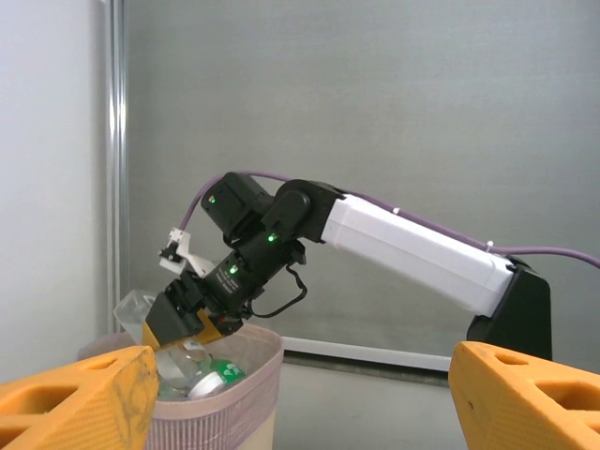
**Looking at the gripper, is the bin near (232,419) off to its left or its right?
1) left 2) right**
1)

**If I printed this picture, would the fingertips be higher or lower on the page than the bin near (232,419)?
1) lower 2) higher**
2)

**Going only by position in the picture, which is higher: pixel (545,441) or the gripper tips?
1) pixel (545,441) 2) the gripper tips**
2)

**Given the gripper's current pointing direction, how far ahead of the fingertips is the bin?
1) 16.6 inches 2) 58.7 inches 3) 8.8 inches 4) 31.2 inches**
3)

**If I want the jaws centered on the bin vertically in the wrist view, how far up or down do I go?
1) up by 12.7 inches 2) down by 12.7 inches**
2)

